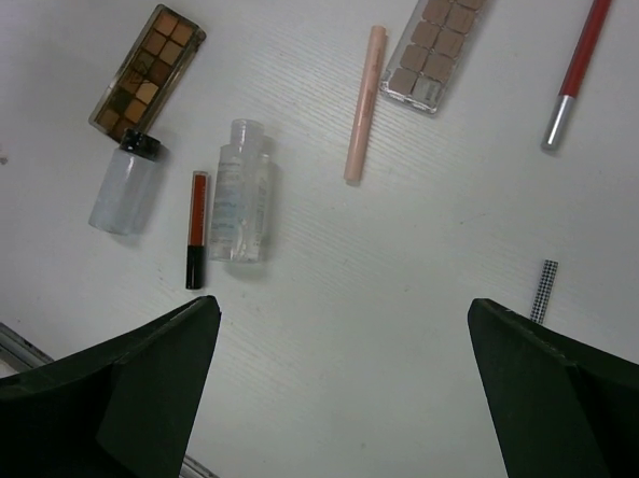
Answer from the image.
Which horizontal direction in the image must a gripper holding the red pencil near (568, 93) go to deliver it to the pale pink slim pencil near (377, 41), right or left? Left.
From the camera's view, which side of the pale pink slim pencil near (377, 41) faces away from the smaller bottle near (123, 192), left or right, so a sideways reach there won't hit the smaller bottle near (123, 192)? Right.
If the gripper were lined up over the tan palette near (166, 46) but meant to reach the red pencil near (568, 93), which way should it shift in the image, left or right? Right.
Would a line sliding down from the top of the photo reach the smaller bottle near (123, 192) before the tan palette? No.
